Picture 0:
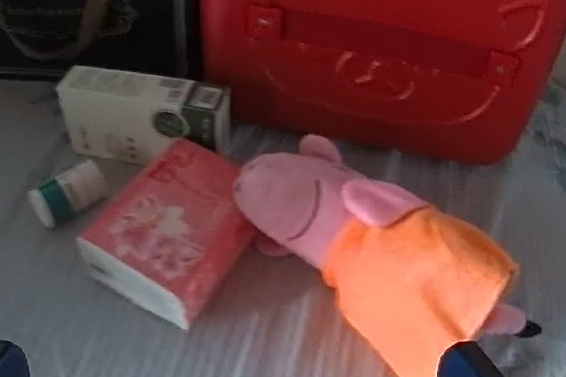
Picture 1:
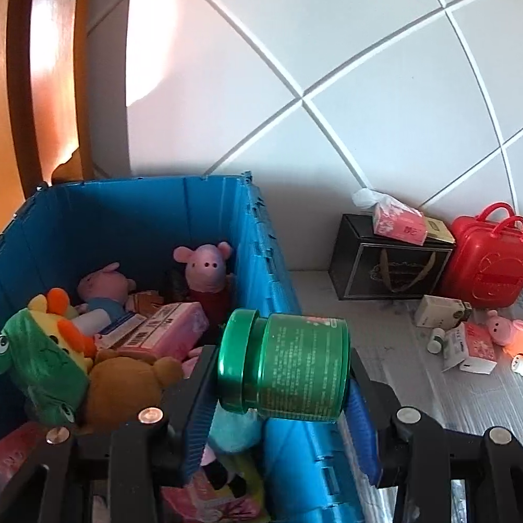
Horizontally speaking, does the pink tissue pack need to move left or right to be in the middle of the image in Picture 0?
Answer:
Right.
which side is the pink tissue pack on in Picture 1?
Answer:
Left.
